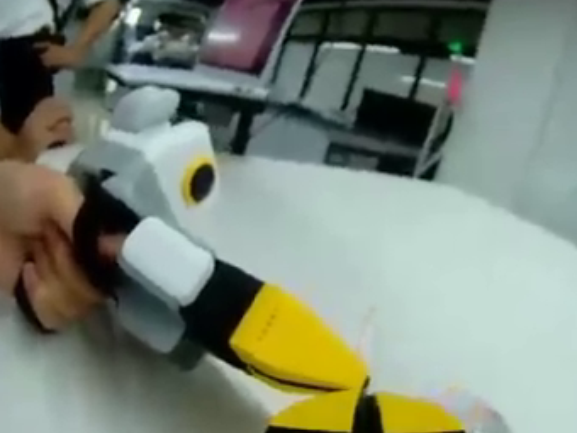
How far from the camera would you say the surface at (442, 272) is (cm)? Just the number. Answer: 39.2
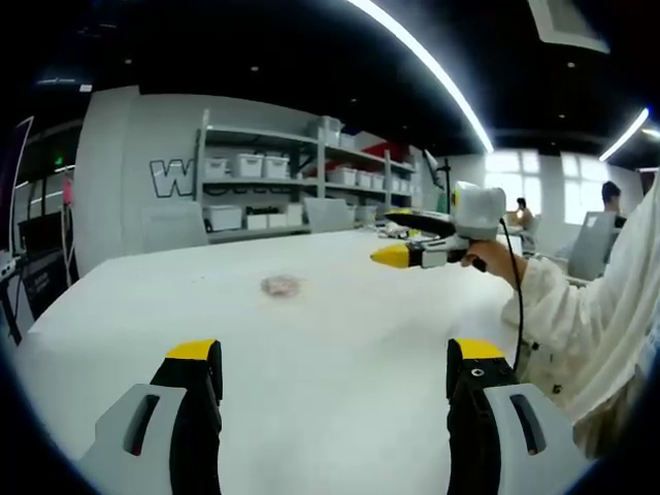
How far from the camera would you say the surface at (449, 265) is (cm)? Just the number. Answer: 60.1
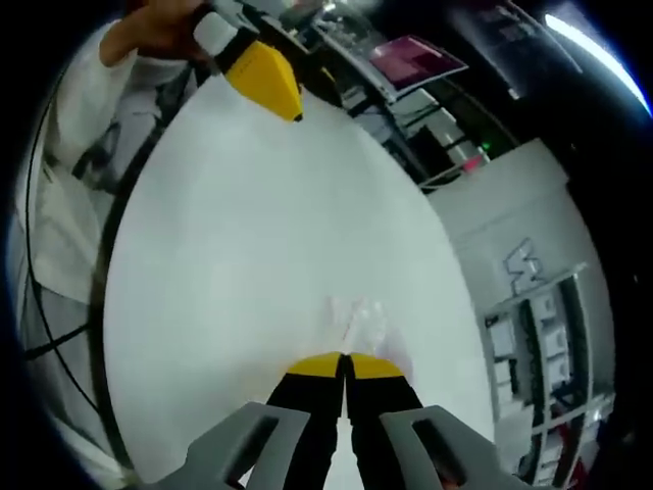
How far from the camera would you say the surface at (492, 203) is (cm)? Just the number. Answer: 216.7
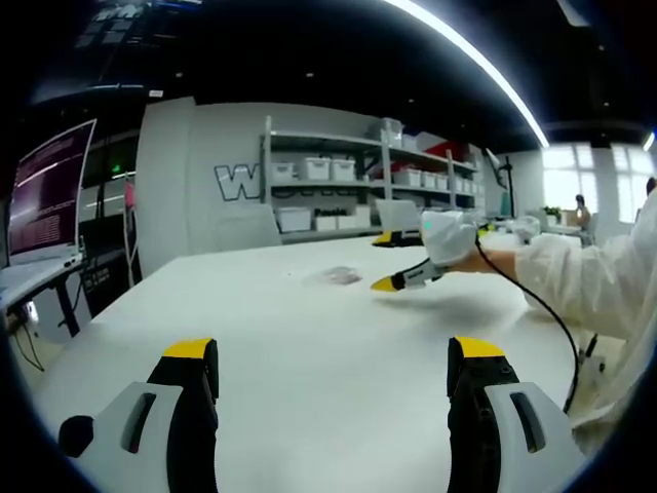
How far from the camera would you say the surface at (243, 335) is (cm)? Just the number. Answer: 27.5
